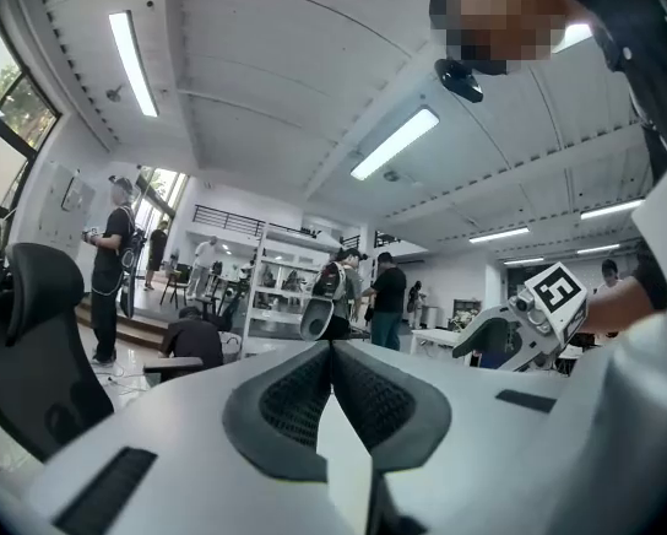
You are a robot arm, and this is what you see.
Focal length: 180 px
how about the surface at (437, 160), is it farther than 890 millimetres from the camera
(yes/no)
yes

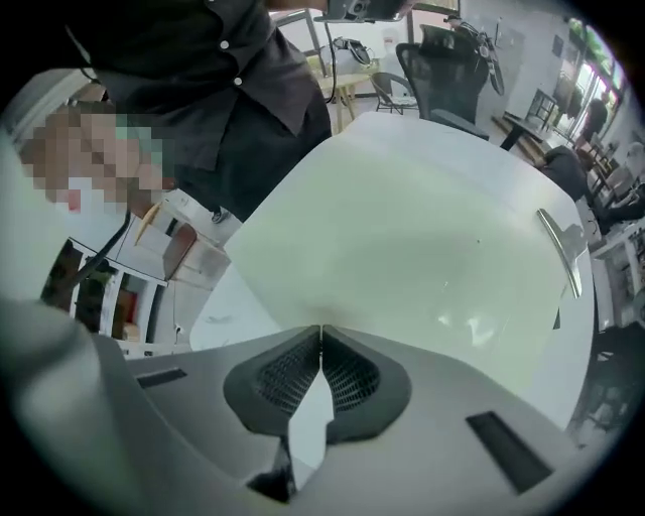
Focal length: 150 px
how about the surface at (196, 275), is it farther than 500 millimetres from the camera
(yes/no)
yes

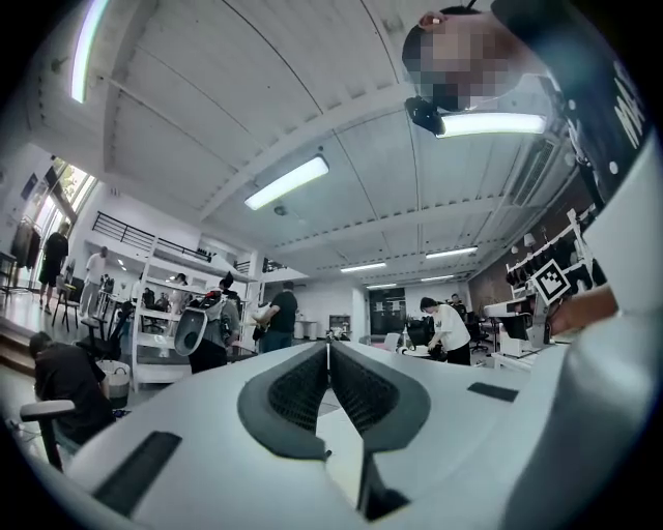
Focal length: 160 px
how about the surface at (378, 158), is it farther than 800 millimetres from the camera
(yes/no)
yes

